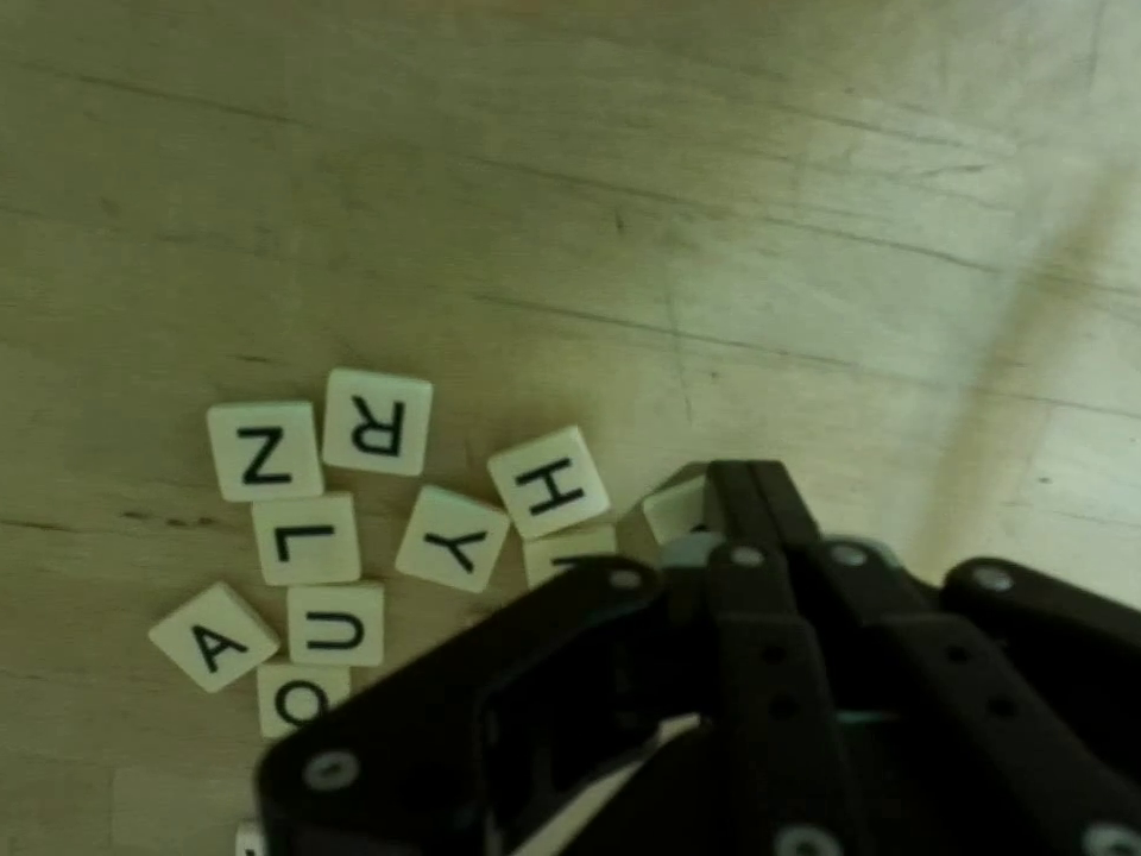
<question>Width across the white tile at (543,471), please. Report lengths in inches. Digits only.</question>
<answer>0.7</answer>
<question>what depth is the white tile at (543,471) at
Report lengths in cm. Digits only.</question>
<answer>16.6</answer>
